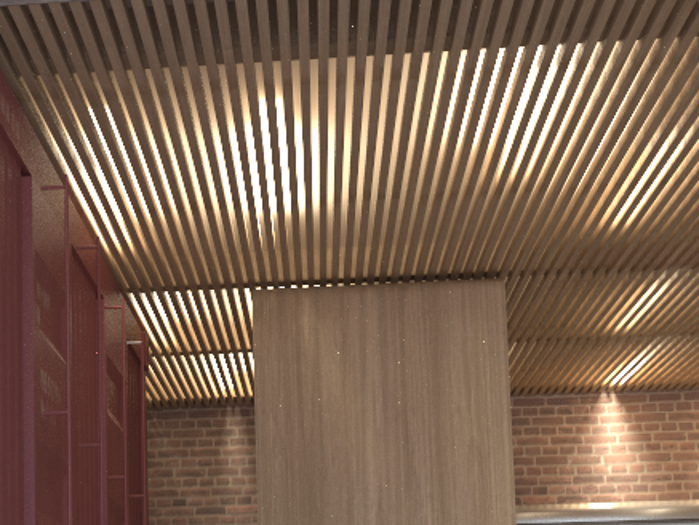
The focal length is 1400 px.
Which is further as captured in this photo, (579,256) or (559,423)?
(559,423)

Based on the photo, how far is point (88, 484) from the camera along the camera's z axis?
6.93m

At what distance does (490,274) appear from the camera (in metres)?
8.58

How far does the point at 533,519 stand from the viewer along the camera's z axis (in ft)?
37.3

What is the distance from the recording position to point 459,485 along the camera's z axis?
811 centimetres

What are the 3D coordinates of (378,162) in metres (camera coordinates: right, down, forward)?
(0.14, -0.49, 7.36)

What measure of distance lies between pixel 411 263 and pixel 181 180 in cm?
155

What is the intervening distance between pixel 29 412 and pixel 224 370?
18.3 feet

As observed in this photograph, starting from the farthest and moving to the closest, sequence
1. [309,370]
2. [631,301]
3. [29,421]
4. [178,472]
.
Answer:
[178,472]
[631,301]
[309,370]
[29,421]

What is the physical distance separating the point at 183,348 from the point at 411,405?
2.39 meters

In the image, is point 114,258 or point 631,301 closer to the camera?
point 114,258

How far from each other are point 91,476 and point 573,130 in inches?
112

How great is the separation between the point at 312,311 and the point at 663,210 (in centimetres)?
203

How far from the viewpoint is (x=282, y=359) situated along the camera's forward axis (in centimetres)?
831

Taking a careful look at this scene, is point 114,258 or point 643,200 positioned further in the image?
point 114,258

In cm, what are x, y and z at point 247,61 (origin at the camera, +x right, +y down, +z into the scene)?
(-40, -75, 556)

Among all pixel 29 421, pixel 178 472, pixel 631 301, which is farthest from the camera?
pixel 178 472

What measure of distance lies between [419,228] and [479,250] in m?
0.58

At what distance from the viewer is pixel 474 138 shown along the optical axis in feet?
21.2

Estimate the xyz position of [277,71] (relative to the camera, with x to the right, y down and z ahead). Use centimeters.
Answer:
(-32, -80, 624)

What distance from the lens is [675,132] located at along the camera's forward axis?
660 centimetres

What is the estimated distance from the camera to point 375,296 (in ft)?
27.6

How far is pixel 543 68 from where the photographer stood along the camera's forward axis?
579 centimetres
